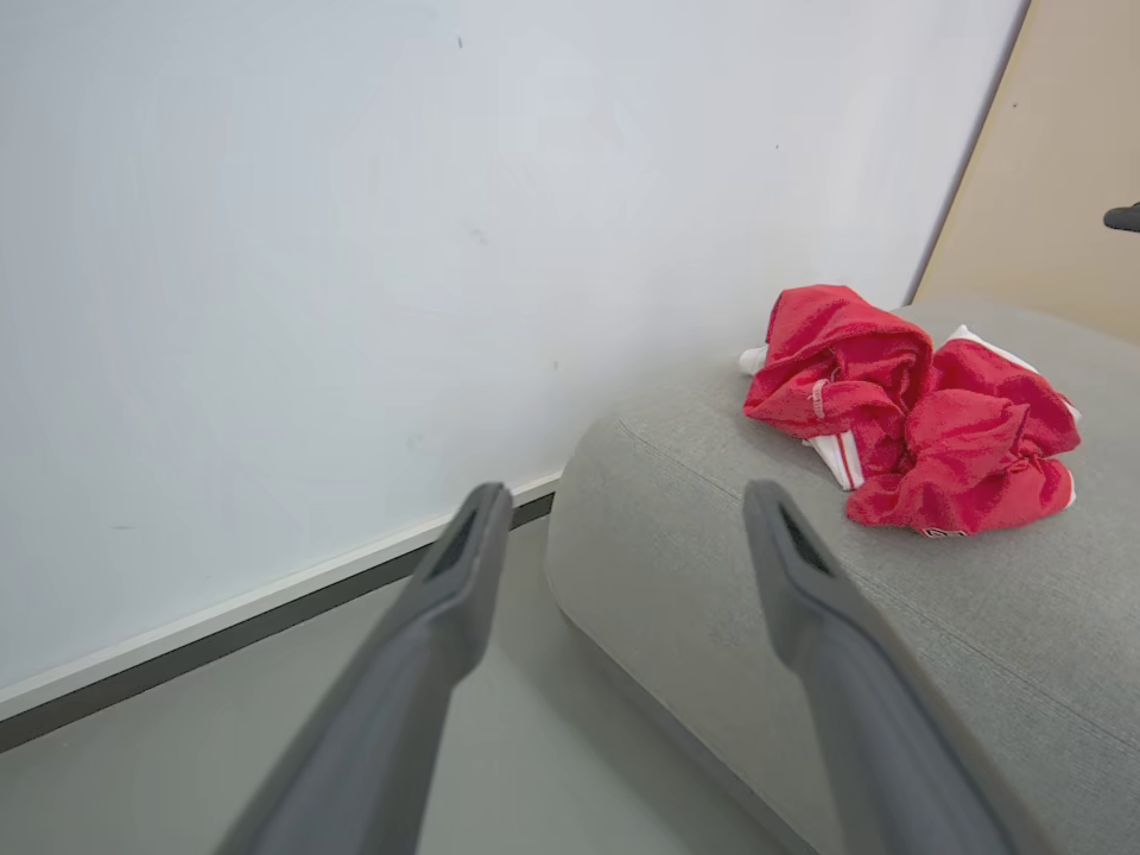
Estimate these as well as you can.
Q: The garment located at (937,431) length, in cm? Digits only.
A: 25.3
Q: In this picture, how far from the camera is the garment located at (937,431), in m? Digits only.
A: 0.409
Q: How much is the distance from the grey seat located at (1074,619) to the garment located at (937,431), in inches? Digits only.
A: 5.8
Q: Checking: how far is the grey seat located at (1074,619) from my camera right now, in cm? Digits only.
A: 36.6
